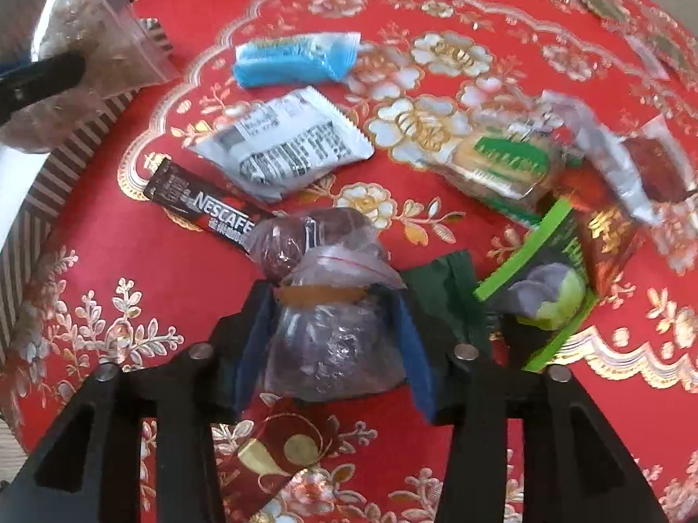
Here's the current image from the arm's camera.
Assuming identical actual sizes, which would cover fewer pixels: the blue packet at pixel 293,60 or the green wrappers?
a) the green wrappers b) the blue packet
b)
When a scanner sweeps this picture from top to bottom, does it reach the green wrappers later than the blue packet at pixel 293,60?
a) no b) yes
b)
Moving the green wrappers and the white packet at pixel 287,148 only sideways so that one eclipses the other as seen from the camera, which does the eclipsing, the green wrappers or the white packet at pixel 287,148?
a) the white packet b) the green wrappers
b)
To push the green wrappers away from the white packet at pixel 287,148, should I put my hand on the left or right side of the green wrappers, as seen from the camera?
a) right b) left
b)
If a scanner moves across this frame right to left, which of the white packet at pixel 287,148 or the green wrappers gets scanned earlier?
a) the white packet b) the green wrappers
b)
